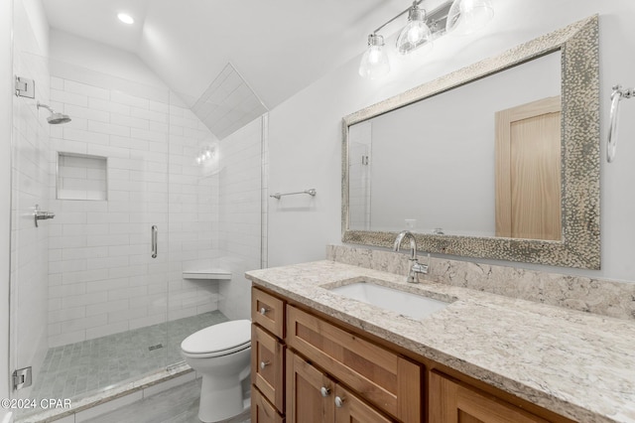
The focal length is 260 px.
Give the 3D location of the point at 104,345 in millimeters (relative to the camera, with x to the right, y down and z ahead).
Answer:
(-1787, 1121, 2217)

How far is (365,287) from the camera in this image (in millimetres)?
1259

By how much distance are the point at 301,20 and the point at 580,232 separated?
1.72 metres

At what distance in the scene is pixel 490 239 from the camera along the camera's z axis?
3.36 ft

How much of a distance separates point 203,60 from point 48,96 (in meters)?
1.22

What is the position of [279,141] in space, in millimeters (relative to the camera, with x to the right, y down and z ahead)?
(-318, -582, 2197)

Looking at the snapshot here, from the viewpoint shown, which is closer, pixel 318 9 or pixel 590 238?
pixel 590 238

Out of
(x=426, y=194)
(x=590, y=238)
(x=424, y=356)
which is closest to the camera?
(x=424, y=356)

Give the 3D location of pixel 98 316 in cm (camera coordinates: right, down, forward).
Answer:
(-192, 92, 232)

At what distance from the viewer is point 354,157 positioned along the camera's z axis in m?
1.58

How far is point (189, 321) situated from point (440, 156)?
2625mm

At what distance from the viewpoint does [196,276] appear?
2.69m

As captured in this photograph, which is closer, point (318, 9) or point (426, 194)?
point (426, 194)

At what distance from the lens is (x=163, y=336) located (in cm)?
231

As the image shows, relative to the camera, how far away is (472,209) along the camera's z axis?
1.10m

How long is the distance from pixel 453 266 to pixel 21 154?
239 centimetres

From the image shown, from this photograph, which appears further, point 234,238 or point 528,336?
point 234,238

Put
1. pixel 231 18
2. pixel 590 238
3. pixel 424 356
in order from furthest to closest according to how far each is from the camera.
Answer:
pixel 231 18 > pixel 590 238 > pixel 424 356

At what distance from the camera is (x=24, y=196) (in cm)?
156

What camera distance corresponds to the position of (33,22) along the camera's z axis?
5.99 ft

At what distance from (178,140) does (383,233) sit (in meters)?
2.36

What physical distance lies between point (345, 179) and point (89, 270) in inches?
93.3

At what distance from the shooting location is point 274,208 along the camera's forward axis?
226 cm
